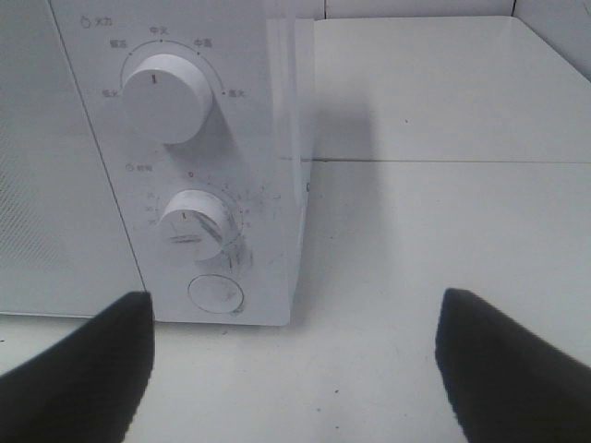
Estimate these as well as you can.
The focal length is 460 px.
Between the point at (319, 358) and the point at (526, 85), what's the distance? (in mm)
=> 559 mm
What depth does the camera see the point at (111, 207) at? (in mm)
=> 262 mm
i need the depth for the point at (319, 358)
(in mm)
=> 307 mm
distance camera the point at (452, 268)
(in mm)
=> 376 mm
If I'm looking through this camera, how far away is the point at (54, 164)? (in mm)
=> 249 mm
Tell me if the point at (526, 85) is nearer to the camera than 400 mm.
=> No
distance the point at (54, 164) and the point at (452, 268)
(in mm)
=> 295 mm
